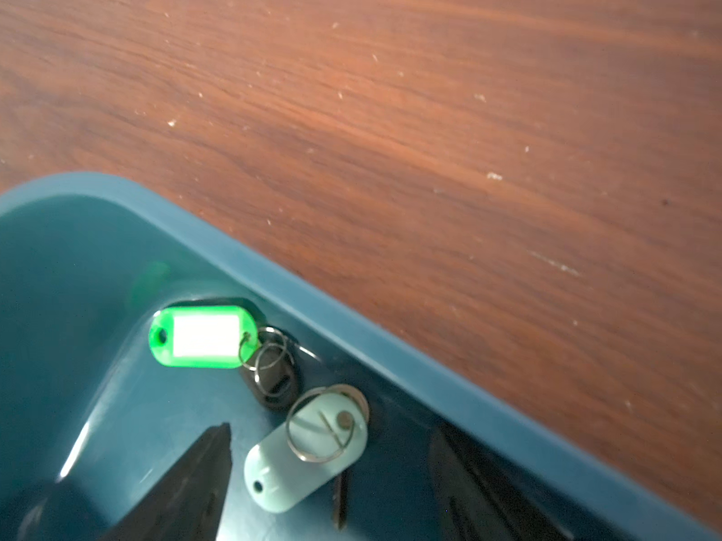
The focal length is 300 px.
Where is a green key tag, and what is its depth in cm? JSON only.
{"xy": [197, 336], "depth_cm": 11.3}
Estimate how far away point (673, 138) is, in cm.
10.9
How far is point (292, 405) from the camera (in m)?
0.110
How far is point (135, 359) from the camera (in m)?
0.125
